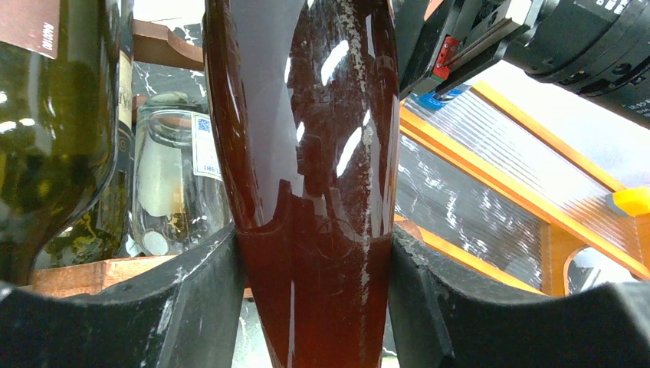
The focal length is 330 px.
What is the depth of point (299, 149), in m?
0.094
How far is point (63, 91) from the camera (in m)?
0.102
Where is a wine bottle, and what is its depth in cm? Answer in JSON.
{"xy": [301, 64], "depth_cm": 8.9}
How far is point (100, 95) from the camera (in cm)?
11.4
